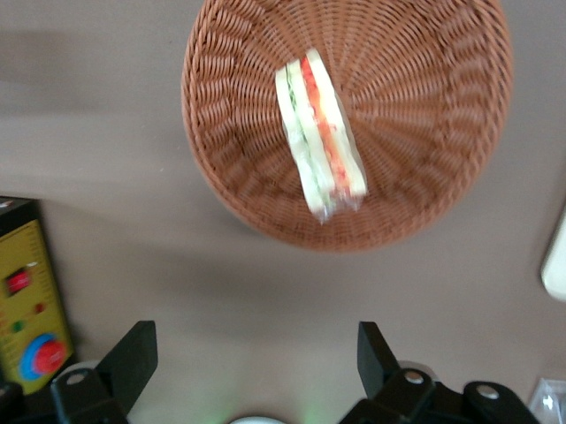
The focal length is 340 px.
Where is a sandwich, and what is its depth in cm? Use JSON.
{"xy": [318, 132], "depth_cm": 28.9}
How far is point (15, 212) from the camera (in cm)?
40.3
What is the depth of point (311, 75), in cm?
31.0
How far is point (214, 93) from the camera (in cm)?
34.1
